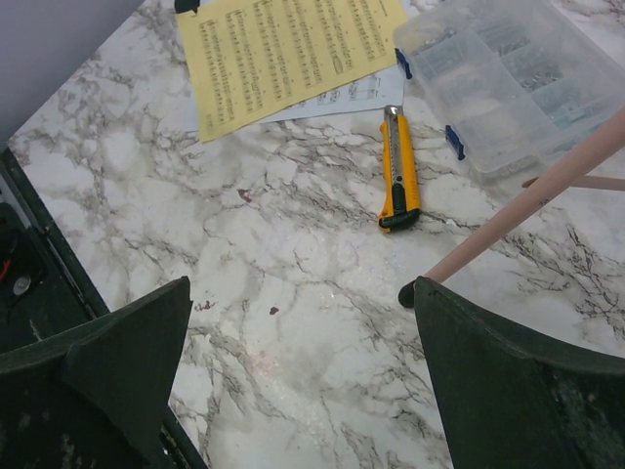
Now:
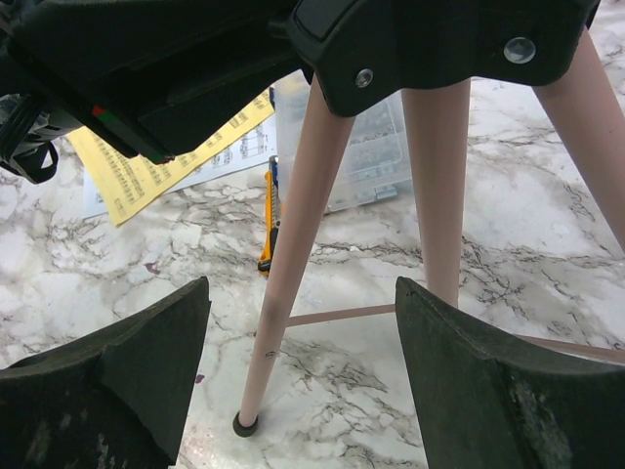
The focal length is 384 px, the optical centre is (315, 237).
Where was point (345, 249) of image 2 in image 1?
[440, 221]
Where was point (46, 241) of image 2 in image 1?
[151, 147]
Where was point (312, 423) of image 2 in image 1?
[372, 380]
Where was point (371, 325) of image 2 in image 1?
hidden
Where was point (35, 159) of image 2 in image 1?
moved
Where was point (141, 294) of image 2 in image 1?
[230, 218]
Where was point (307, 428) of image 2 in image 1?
[366, 383]
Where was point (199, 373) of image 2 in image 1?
[273, 307]
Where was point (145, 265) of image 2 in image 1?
[238, 190]
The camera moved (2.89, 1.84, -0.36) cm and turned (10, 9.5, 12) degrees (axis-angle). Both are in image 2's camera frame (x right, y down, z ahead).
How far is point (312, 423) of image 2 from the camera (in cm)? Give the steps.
Same point in image 1: (372, 380)
Lens distortion: small
With the camera's turn undone = (372, 380) rotated by (-10, -9.5, -12) degrees = (348, 449)
Disparity in x = 348 − 312 = 36 px
Pixels from centre = 348 − 315 = 33 px
Depth = (focal length × move right − pixels from centre × move ahead) / disparity = (384 × 2.89 − 33 × (-0.36)) / 36 = (1109.76 − (-11.88)) / 36 = 1121.64 / 36 = 31.2 cm
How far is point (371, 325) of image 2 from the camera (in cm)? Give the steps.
Same point in image 1: hidden, so can't triangulate
Depth by eye ≈ 32.9 cm
